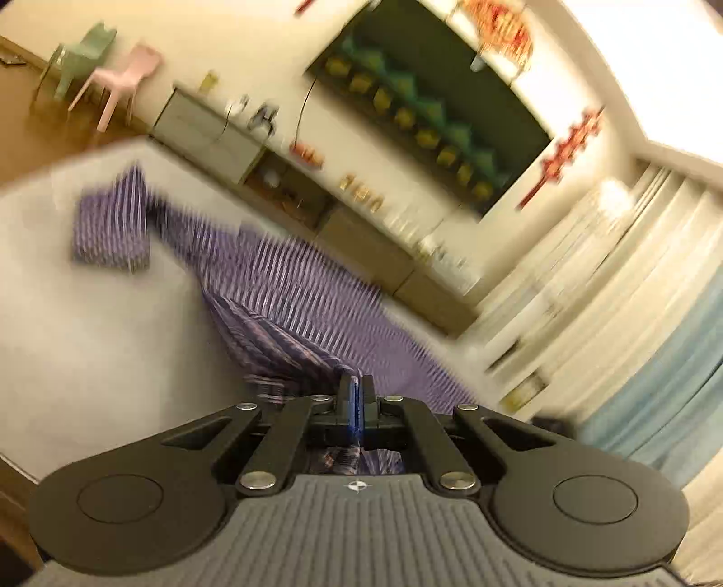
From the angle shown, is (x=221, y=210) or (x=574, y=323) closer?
(x=221, y=210)

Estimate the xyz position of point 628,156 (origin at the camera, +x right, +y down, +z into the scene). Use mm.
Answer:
(2281, -1268, 2007)

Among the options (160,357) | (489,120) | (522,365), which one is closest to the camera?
(160,357)

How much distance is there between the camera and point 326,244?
6.001 feet

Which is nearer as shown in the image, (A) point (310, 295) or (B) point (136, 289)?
(B) point (136, 289)

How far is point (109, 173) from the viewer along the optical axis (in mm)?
450

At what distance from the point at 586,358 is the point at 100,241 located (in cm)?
243.7

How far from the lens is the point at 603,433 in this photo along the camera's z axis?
5.463 feet

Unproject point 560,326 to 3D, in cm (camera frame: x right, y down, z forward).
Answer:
(141.2, 15.3, 210.4)

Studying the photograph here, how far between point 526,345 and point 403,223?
4.107ft

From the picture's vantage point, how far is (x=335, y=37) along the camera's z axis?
4.714 ft

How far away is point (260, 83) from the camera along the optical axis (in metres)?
1.603

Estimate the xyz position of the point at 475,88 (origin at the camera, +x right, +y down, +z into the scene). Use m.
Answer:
(0.685, -1.292, 1.646)

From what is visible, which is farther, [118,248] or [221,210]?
[221,210]

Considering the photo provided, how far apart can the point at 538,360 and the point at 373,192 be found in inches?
63.25

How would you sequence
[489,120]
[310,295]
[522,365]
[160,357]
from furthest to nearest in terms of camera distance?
[522,365]
[489,120]
[310,295]
[160,357]

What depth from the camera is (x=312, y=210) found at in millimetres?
1897

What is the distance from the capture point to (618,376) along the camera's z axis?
5.479 feet

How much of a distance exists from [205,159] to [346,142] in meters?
0.833

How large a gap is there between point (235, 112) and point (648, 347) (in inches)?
110.48

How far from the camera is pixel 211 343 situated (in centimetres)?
38.7

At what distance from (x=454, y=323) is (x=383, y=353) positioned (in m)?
1.632

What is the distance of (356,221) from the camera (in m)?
1.772
